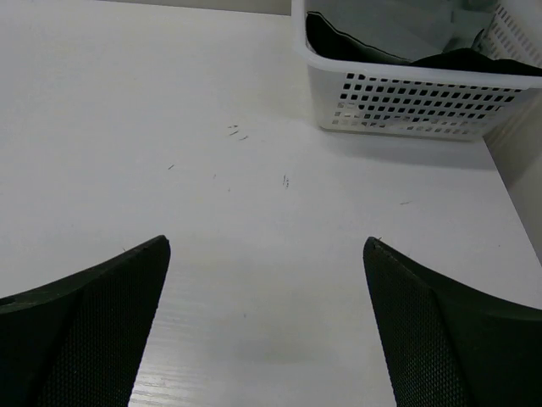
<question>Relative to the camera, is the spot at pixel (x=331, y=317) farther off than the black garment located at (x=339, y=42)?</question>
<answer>no</answer>
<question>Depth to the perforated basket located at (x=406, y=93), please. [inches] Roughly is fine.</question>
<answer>12 in</answer>
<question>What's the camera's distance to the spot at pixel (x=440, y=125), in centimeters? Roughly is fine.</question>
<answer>35 cm</answer>
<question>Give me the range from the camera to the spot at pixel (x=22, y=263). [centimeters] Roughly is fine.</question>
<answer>27 cm</answer>
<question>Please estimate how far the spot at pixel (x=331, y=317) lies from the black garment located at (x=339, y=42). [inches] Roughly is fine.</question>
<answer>10 in</answer>
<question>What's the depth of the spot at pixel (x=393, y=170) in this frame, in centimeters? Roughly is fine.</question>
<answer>35 cm</answer>
